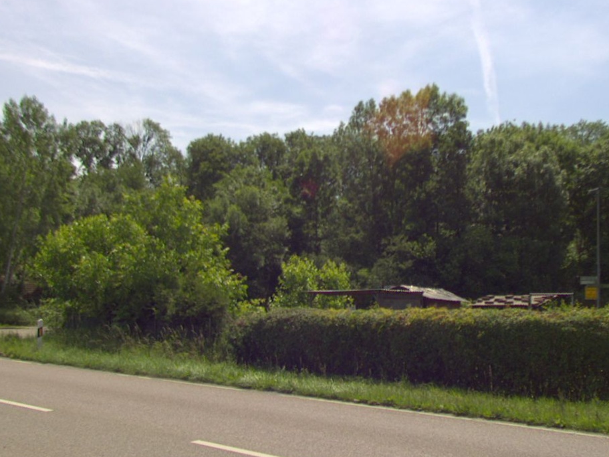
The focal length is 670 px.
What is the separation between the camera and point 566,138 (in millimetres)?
67436

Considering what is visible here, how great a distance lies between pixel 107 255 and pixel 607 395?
1683cm

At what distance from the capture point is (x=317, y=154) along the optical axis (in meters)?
63.3

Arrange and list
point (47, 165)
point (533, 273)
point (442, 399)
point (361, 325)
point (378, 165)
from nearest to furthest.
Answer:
1. point (442, 399)
2. point (361, 325)
3. point (47, 165)
4. point (533, 273)
5. point (378, 165)

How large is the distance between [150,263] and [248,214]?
34.4m

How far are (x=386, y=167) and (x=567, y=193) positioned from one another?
1418cm

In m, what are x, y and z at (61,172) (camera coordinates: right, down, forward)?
(-16.75, -3.70, 45.85)

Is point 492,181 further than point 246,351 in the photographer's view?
Yes

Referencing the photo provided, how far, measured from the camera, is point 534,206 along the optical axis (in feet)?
165

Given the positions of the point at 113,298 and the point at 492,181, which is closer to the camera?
the point at 113,298

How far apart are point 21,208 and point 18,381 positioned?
3604cm

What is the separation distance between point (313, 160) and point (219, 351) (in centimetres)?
4660

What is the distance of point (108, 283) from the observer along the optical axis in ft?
65.7

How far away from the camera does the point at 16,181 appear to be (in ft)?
149

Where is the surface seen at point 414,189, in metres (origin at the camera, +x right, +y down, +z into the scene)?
(8.68, -2.93, 53.33)

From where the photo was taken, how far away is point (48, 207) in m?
46.4

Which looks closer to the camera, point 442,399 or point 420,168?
point 442,399

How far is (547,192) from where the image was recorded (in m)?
50.7

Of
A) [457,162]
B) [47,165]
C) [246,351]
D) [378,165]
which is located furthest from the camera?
[378,165]

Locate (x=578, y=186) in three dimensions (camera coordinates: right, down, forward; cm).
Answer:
(2159, -314, 5369)

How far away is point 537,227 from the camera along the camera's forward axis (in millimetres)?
59604

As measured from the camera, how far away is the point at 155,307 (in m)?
18.7

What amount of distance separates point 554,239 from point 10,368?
46.1m
